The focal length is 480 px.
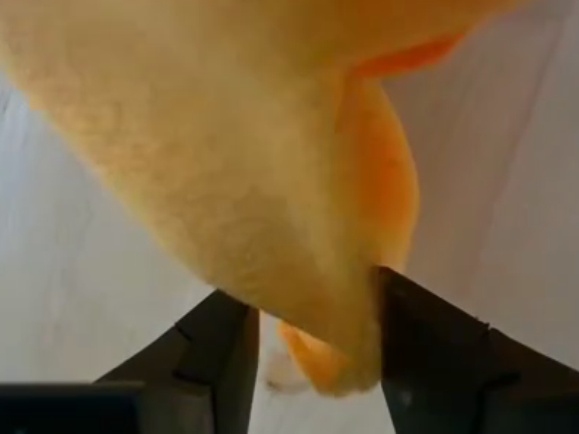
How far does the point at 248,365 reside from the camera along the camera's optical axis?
8.7 cm

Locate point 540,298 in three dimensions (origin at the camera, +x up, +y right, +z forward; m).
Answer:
(-0.023, 0.071, 0.137)

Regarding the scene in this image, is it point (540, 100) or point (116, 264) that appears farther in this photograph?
point (116, 264)

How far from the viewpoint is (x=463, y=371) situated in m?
0.07

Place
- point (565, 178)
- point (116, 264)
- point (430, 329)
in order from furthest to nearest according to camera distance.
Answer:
1. point (116, 264)
2. point (565, 178)
3. point (430, 329)

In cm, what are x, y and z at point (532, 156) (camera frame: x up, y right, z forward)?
(1.8, 7.0, 14.0)

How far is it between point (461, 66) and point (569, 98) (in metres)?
0.03

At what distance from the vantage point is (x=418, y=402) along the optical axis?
0.271 feet

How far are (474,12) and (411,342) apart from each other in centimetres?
10.6

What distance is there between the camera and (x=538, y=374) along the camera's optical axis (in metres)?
0.06

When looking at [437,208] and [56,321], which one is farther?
[56,321]

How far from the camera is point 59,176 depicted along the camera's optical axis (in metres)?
0.20

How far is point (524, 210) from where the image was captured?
140 mm

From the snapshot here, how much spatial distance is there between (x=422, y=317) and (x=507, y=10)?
0.360 ft

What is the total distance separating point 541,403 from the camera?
0.05m

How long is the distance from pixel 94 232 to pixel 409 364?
0.15 m

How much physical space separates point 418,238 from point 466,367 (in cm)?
8.5

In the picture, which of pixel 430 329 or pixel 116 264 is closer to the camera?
pixel 430 329

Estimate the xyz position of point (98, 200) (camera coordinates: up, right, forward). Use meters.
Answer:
(0.007, -0.078, 0.189)

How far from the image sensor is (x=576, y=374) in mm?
64

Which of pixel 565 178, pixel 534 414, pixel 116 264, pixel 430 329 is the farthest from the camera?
pixel 116 264

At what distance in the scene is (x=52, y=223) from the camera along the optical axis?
7.75 inches
